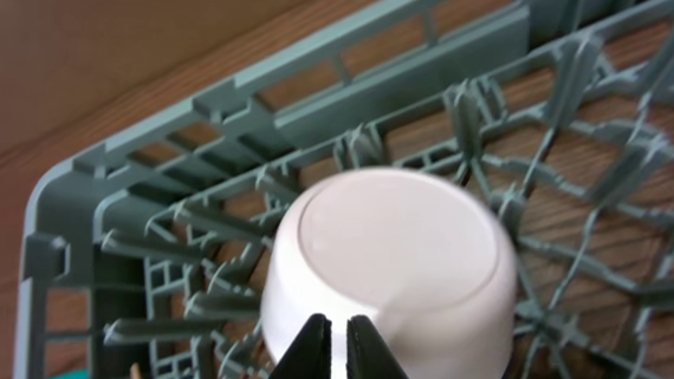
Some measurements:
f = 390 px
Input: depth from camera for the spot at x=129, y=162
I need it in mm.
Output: 248 millimeters, roughly.
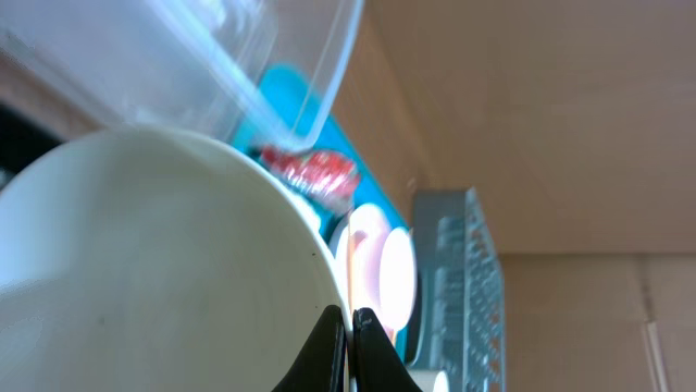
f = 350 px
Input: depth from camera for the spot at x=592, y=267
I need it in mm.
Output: 1052 millimeters, roughly.
